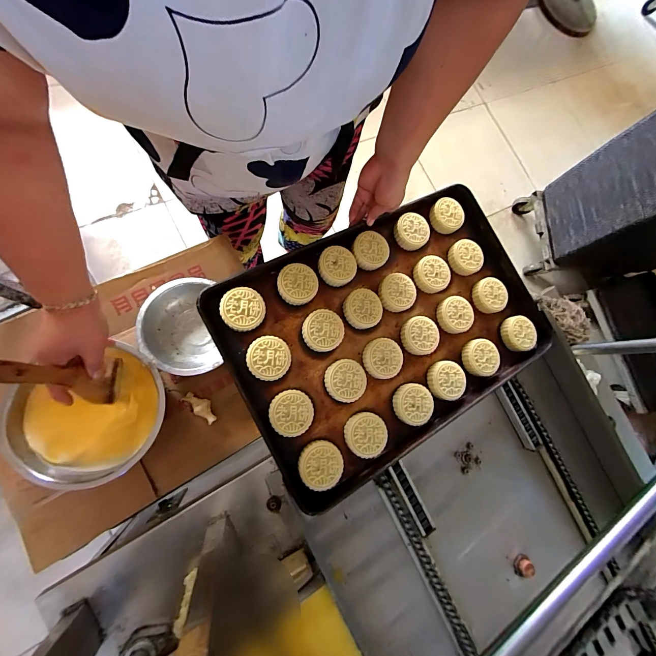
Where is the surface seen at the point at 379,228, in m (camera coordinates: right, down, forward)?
(0.109, -0.210, 0.632)

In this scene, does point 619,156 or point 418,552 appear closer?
point 418,552

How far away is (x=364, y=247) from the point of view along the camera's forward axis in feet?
1.832

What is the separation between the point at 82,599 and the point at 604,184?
187.1 centimetres

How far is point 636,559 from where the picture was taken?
38.1 centimetres

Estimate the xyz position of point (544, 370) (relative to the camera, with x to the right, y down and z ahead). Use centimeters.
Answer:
(50.1, 9.8, 69.1)

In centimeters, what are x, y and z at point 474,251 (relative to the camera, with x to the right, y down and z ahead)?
(30.5, -15.9, 62.2)

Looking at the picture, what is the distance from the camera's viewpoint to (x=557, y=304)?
0.687 meters

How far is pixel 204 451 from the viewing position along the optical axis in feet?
1.873

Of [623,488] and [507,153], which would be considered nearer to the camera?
[623,488]

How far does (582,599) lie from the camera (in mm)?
321

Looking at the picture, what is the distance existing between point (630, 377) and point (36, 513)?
6.884ft

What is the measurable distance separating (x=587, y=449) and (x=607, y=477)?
0.069m

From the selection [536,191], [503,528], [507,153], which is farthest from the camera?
[507,153]

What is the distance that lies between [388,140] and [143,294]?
0.532 metres

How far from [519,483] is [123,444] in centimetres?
77.6

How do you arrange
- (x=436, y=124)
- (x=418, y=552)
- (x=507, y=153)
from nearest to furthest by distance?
(x=436, y=124)
(x=418, y=552)
(x=507, y=153)

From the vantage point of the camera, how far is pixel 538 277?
161.6 cm

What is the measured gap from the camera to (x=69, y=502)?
0.524 meters

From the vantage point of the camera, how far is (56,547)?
19.64 inches

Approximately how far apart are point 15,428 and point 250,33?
0.626m

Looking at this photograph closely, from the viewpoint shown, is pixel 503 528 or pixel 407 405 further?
pixel 503 528

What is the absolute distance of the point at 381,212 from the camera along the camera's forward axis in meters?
0.542
